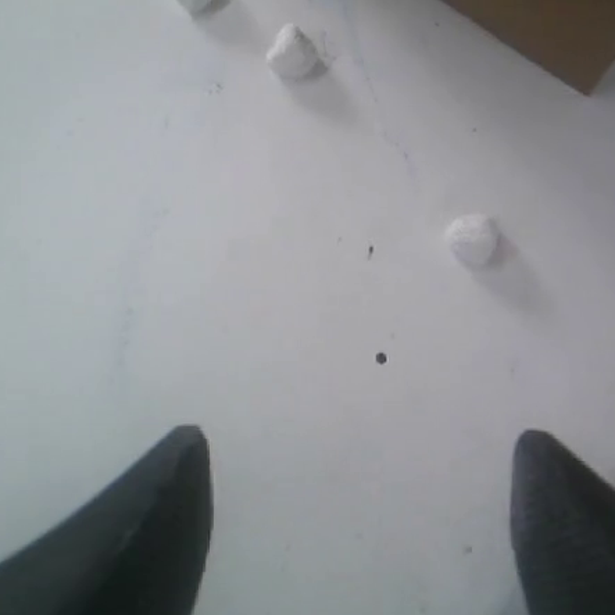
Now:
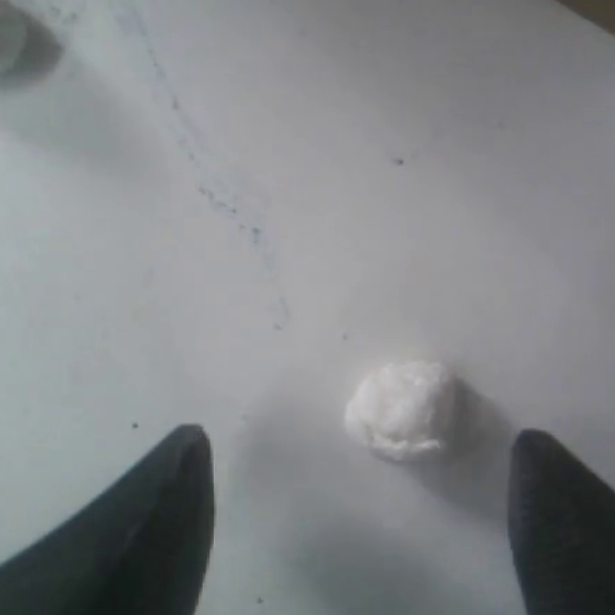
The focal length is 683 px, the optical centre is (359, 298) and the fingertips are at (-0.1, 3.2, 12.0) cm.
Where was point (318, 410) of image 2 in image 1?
[430, 236]
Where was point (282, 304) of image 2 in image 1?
[416, 187]
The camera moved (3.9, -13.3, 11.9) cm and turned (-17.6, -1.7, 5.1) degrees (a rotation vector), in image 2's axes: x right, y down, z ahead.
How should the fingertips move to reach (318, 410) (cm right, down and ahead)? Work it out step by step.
Same point in image 1: (430, 236)
Lens distortion: small
Without the rotation = (430, 236) rotated by (17.6, 1.7, -5.1) degrees = (441, 3)
Disparity in y = 3 - 410 = -407 px
Pixels from centre = 3 - 298 = -295 px
Depth = (focal length · move down - pixels from centre · move ahead) / disparity = (683 · (-13.3) - (-295) · 11.9) / (-407) = (-9083.9 - (-3510.5)) / (-407) = -5573.4 / (-407) = 13.7 cm
Right of the camera = (x - centre x) · depth / focal length = (318 - 359) · 13.7 / 683 = -0.8 cm
Down from the camera = (y - centre y) · depth / focal length = (410 - 298) · 13.7 / 683 = 2.2 cm
From the fingertips = (right, down, depth) - fingertips = (-0.8, 2.2, 13.7) - (-0.1, 3.2, 12.0) = (-0.7, -1.0, 1.7) cm
Is that point where the fingertips would close? no
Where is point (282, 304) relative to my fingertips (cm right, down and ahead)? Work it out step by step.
Same point in image 1: (416, 187)
Lens distortion: small
Without the rotation = (416, 187) rotated by (17.6, 1.7, -5.1) degrees = (423, -54)
Disparity in y = -54 - 304 = -358 px
Pixels from centre = -54 - 298 = -352 px
Depth = (focal length · move down - pixels from centre · move ahead) / disparity = (683 · (-13.3) - (-352) · 11.9) / (-358) = (-9083.9 - (-4188.8)) / (-358) = -4895.1 / (-358) = 13.7 cm
Right of the camera = (x - centre x) · depth / focal length = (282 - 359) · 13.7 / 683 = -1.5 cm
Down from the camera = (y - centre y) · depth / focal length = (304 - 298) · 13.7 / 683 = 0.1 cm
From the fingertips = (right, down, depth) - fingertips = (-1.5, 0.1, 13.7) - (-0.1, 3.2, 12.0) = (-1.4, -3.1, 1.7) cm
Is that point where the fingertips would close? no
